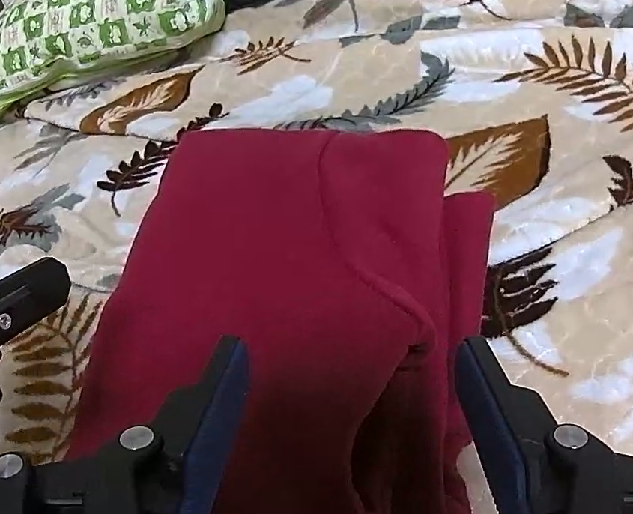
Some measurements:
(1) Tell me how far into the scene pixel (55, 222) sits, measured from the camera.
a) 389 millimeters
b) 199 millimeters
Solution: a)
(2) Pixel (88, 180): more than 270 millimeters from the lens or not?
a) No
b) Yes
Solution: b)
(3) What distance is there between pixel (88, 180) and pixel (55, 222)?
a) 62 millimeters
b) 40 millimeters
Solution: a)
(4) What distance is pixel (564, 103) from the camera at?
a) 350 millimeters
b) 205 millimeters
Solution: a)
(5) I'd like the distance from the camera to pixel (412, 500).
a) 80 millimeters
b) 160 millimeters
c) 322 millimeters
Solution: b)
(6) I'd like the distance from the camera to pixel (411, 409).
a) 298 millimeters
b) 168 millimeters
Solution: b)
